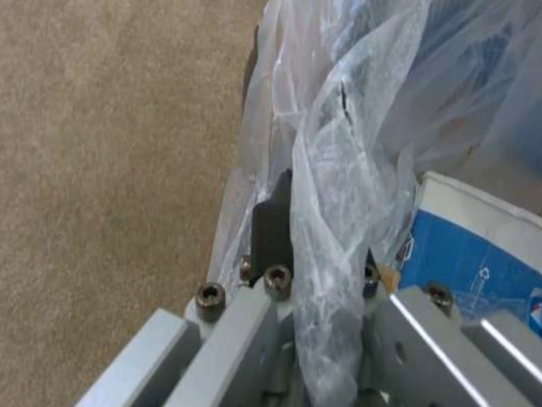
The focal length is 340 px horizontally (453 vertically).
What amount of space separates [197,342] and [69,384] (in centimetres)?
31.6

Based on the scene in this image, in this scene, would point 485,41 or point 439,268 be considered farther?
point 439,268

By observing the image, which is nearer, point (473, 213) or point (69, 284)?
point (473, 213)

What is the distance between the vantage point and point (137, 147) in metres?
0.436

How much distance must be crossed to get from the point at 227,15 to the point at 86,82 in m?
0.238

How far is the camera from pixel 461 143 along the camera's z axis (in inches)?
8.59

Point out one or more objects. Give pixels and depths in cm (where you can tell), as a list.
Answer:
- blue-white carton (481, 257): 21.7 cm
- crinkly clear bag (350, 153)

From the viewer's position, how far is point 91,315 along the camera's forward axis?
13.90 inches

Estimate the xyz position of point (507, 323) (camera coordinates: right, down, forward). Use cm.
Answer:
(5.6, 2.1, 8.0)

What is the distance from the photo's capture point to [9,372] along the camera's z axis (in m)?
0.320

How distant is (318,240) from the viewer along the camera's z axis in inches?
3.85

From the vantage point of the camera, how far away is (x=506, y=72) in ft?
0.593

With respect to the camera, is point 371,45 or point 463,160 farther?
point 463,160

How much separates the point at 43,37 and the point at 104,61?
89mm

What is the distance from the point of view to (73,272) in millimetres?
365

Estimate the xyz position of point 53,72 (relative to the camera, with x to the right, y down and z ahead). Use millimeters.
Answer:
(-297, -134, 454)

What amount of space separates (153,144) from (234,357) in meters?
0.406

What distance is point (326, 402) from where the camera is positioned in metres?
0.091
